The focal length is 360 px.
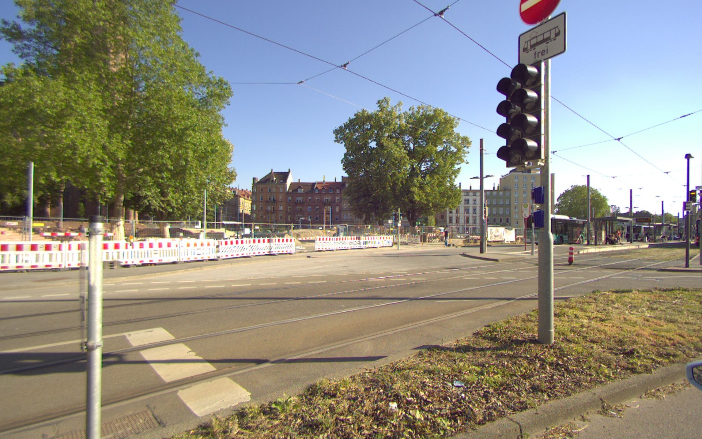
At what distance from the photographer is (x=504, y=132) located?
4515mm

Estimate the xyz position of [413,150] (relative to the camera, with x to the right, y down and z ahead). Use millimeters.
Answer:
(10201, -11817, 61690)

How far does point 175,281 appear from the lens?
10050 mm

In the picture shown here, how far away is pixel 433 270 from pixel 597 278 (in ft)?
16.3

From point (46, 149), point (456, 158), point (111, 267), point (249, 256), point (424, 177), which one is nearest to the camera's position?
point (111, 267)

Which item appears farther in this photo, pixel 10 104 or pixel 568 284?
pixel 10 104

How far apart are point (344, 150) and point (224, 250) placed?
3836 centimetres

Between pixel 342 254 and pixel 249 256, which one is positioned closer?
pixel 249 256

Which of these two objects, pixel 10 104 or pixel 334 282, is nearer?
pixel 334 282

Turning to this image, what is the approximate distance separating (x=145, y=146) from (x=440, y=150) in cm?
4312

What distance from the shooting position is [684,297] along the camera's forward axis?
6.91 m

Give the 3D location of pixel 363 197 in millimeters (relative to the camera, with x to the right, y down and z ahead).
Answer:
(1441, -3580, 53535)

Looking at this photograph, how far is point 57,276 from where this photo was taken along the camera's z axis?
10.5 metres

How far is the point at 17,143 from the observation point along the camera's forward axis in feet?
78.8

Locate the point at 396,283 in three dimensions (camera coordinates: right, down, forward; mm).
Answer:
(1150, 1591, 9687)

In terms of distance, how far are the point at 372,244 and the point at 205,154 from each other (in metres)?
16.2

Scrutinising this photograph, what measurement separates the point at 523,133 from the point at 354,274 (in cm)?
799

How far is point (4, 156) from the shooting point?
2551 centimetres

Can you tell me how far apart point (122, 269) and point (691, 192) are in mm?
25184

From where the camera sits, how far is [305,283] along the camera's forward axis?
9.67m

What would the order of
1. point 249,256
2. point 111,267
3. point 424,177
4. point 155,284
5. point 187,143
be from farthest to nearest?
point 424,177
point 187,143
point 249,256
point 111,267
point 155,284

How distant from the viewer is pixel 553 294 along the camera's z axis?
8.18 metres

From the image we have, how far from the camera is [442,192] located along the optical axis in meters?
56.8
